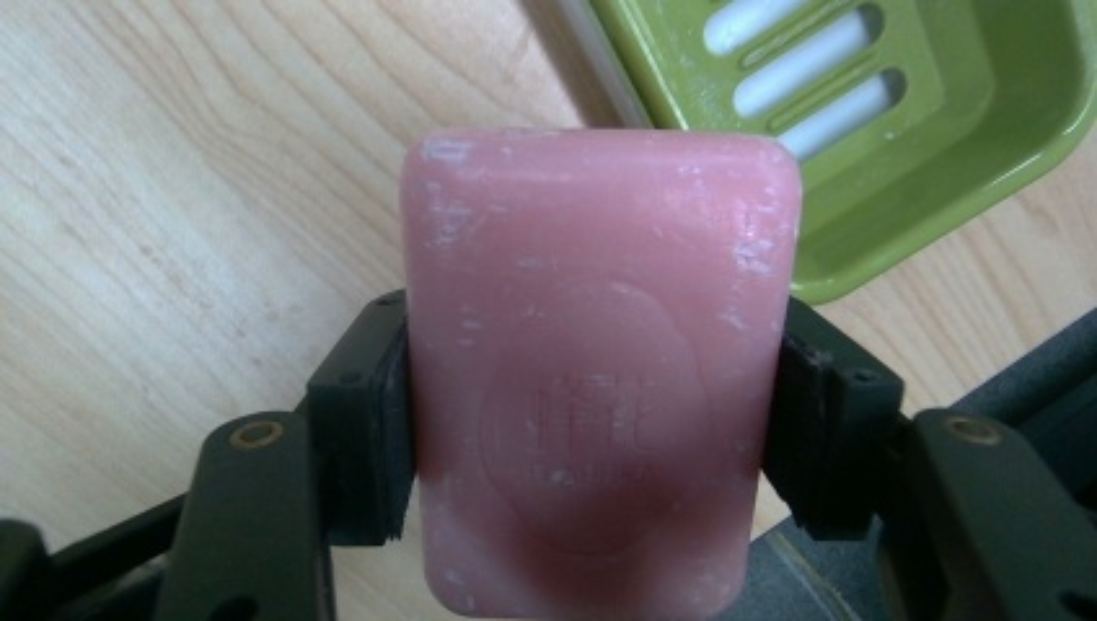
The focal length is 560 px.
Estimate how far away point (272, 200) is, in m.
0.145
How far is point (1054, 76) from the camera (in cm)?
12.6
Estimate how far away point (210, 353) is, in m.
0.157
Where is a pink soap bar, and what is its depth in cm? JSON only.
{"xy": [598, 241], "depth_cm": 7.2}
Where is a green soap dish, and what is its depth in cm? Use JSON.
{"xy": [924, 97], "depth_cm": 14.4}
